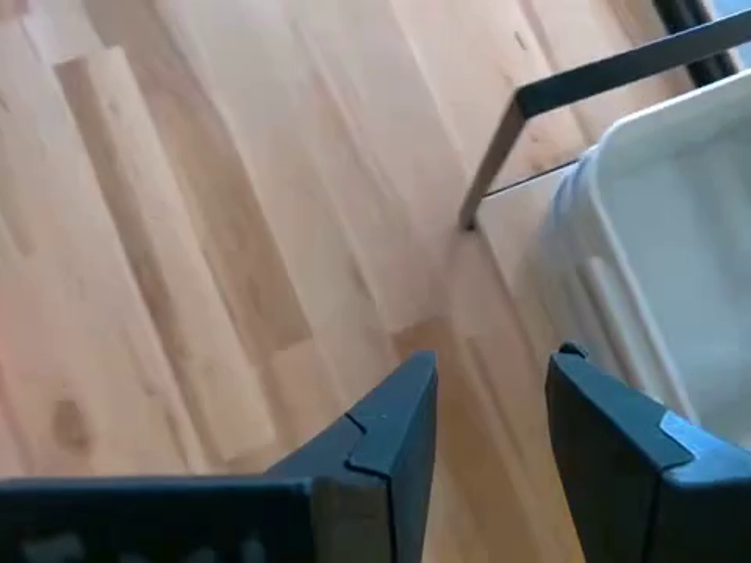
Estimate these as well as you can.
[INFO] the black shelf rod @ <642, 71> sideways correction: right 2.3 in
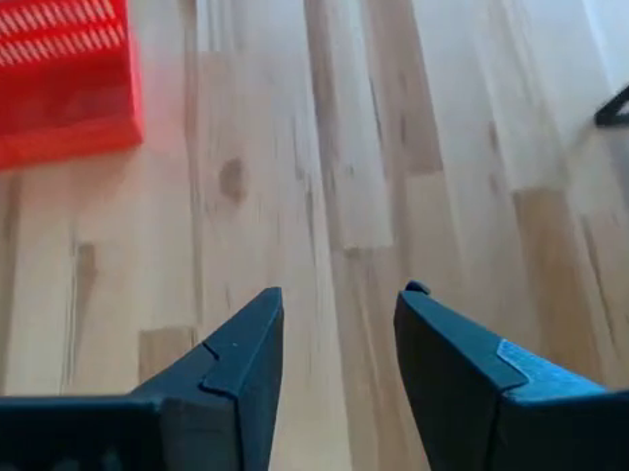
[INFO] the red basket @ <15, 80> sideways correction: left 9.3 in
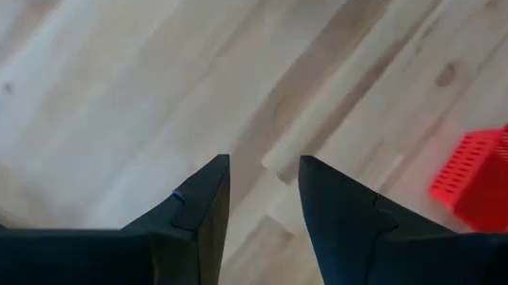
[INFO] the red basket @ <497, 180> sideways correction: right 10.3 in
